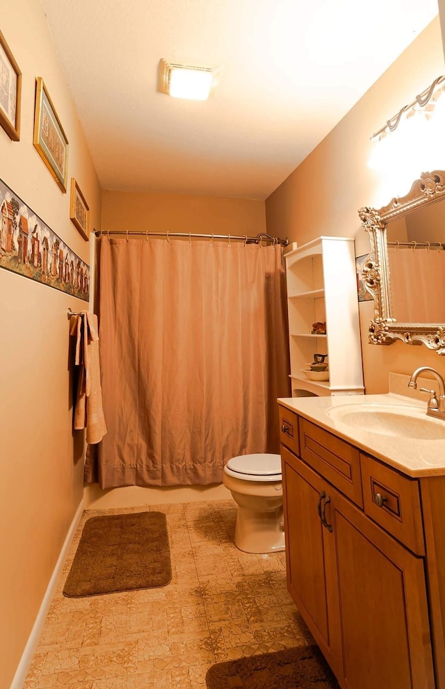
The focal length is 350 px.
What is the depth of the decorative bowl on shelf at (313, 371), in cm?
211.3
